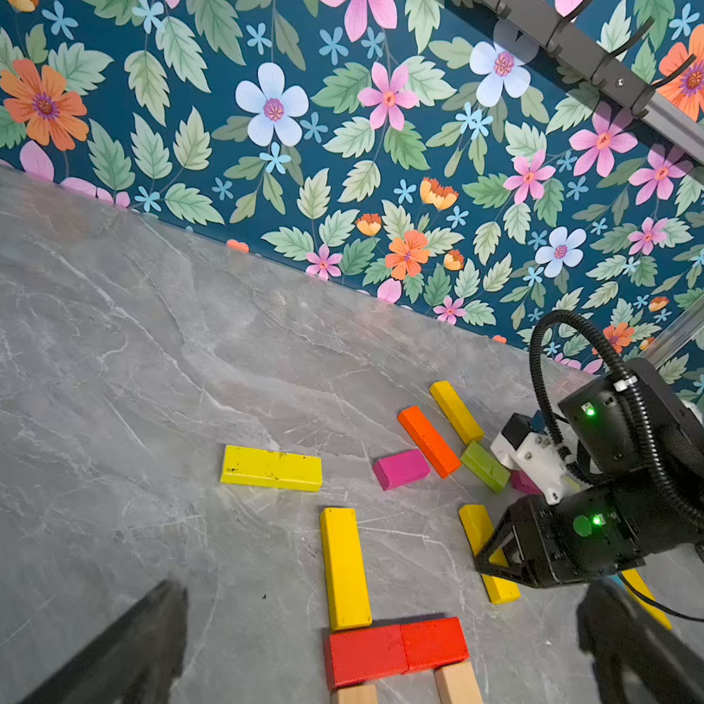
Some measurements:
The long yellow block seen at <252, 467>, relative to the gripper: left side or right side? Left
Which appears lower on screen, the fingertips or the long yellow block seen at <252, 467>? The fingertips
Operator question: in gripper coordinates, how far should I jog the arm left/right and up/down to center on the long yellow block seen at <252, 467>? 4.9 inches left, 5.8 inches down
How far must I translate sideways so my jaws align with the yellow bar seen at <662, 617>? 2.0 inches right
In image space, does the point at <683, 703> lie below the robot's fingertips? Yes
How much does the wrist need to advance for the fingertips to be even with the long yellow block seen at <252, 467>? 8.7 inches
